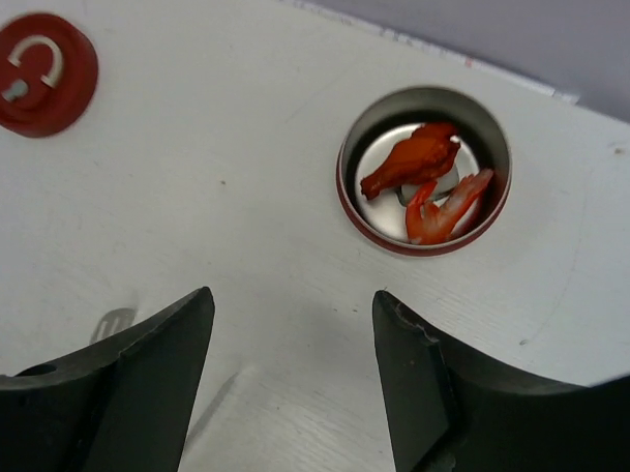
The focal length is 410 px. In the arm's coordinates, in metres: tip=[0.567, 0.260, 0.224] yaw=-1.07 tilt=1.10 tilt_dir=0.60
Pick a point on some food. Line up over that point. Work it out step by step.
Food: at (422, 157)
Going straight down, the gripper lands at: (340, 321)
Gap right in the picture ≈ 0.061 m
Gap up in the picture ≈ 0.101 m
Picture right, in the arm's axes = (cos(yaw), sin(yaw)) = (cos(-1.07), sin(-1.07)) = (0.480, -0.877)
Picture up, in the arm's axes = (-sin(yaw), cos(yaw)) = (0.877, 0.480)
Move = gap right × picture right + gap up × picture up = 0.061 × (0.480, -0.877) + 0.101 × (0.877, 0.480) = (0.118, -0.005) m
Goal = tip + move = (0.567, 0.260) + (0.118, -0.005) = (0.685, 0.255) m
Length of the move = √(0.118² + (-0.005)²) = 0.118 m
Already lined up (within 0.02 m)? 0.118 ≥ 0.02, so no
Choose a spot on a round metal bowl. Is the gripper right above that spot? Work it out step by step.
Round metal bowl: at (394, 116)
Going straight down, the gripper lands at: (340, 321)
Gap right in the picture ≈ 0.045 m
Gap up in the picture ≈ 0.147 m
Picture right, in the arm's axes = (cos(yaw), sin(yaw)) = (cos(-1.07), sin(-1.07)) = (0.480, -0.877)
Picture up, in the arm's axes = (-sin(yaw), cos(yaw)) = (0.877, 0.480)
Move = gap right × picture right + gap up × picture up = 0.045 × (0.480, -0.877) + 0.147 × (0.877, 0.480) = (0.151, 0.031) m
Goal = tip + move = (0.567, 0.260) + (0.151, 0.031) = (0.718, 0.291) m
Length of the move = √(0.151² + 0.031²) = 0.154 m
Lined up (within 0.02 m)? 0.154 ≥ 0.02, so no
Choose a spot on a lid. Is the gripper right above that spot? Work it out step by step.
Lid: at (37, 64)
Going straight down, the gripper lands at: (340, 321)
Gap right in the picture ≈ -0.281 m
Gap up in the picture ≈ 0.236 m
Picture right, in the arm's axes = (cos(yaw), sin(yaw)) = (cos(-1.07), sin(-1.07)) = (0.480, -0.877)
Picture up, in the arm's axes = (-sin(yaw), cos(yaw)) = (0.877, 0.480)
Move = gap right × picture right + gap up × picture up = -0.281 × (0.480, -0.877) + 0.236 × (0.877, 0.480) = (0.072, 0.360) m
Goal = tip + move = (0.567, 0.260) + (0.072, 0.360) = (0.639, 0.620) m
Length of the move = √(0.072² + 0.360²) = 0.367 m
Lined up (within 0.02 m)? 0.367 ≥ 0.02, so no
